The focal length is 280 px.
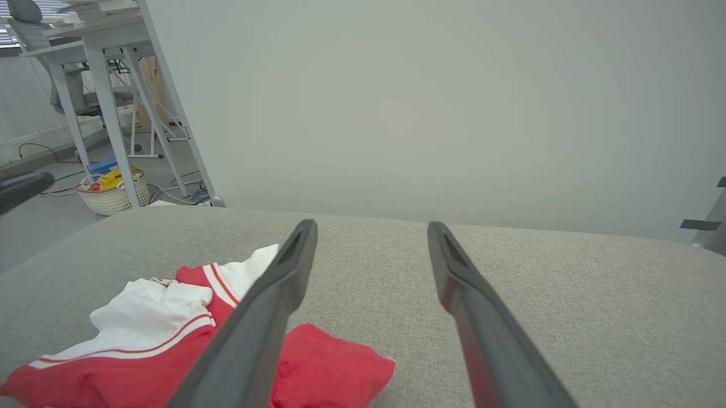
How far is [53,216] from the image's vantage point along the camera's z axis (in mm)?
1352

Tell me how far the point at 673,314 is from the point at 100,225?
86.4 cm

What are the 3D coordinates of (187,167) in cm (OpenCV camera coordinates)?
(-117.2, -23.6, 184.8)

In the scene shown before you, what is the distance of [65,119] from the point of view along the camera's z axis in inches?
91.29

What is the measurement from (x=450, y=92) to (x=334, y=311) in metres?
0.441

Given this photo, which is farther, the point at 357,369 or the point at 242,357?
the point at 357,369

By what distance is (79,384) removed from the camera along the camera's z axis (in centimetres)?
20.4

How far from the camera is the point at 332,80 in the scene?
575mm

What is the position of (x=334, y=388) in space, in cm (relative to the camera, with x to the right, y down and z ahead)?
(-1.7, 11.3, 16.8)

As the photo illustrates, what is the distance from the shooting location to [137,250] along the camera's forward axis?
41.3 cm

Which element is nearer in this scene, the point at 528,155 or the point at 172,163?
the point at 528,155

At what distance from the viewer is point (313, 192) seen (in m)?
0.737

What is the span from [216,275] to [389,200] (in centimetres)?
42.9

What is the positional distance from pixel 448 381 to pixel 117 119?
135.2 cm

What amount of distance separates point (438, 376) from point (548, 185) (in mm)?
485

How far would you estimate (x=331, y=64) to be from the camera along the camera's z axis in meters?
0.560

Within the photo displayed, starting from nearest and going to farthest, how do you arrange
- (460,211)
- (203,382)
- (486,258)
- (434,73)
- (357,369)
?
(203,382)
(357,369)
(486,258)
(434,73)
(460,211)

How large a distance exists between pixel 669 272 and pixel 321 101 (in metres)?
0.619

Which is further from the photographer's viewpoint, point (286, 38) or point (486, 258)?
point (286, 38)

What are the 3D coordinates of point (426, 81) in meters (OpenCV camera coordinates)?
(0.121, -0.229, 0.523)

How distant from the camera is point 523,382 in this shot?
54mm

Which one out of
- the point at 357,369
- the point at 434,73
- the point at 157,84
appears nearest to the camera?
the point at 357,369

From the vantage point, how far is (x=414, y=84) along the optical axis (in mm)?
532
